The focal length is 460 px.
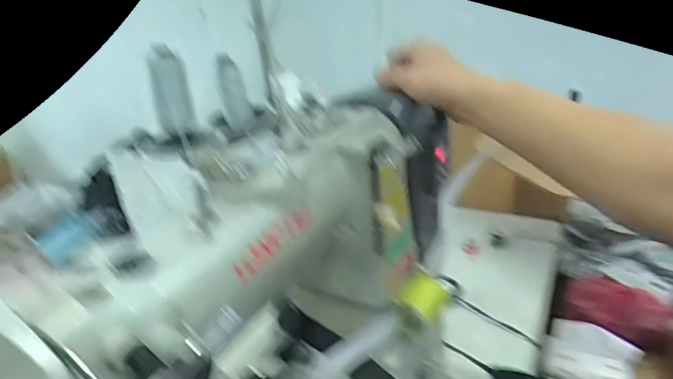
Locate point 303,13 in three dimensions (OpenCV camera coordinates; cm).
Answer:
(-9.7, -50.9, 132.4)

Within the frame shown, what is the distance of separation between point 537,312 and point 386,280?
0.624 meters

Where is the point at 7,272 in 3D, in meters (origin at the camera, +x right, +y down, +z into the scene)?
(-0.817, 0.207, 1.137)

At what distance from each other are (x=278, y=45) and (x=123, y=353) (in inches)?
52.57

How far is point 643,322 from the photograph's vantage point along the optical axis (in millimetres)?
971

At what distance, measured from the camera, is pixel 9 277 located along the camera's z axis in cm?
113.1

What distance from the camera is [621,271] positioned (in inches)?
45.00

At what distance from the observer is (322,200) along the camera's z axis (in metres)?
0.408

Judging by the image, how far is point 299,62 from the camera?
1.416 metres

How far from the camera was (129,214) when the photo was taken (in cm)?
140.6

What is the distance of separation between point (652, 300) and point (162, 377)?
1.102 meters

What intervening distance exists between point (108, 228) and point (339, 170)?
1.476m

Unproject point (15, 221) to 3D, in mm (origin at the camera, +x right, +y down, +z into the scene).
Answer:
(-1459, 145, 2081)

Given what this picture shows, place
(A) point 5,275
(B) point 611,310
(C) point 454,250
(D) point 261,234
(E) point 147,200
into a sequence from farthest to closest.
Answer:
(E) point 147,200, (A) point 5,275, (B) point 611,310, (C) point 454,250, (D) point 261,234

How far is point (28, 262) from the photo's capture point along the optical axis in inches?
74.89

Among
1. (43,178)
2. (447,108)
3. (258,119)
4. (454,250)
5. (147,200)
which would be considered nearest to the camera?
(447,108)

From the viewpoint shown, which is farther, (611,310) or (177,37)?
(177,37)

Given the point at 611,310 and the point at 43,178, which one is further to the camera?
the point at 43,178

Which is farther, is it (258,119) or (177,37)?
(177,37)

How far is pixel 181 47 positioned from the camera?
4.727ft

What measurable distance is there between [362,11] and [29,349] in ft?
3.643

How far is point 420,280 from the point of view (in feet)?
1.580

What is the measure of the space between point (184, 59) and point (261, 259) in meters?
1.304
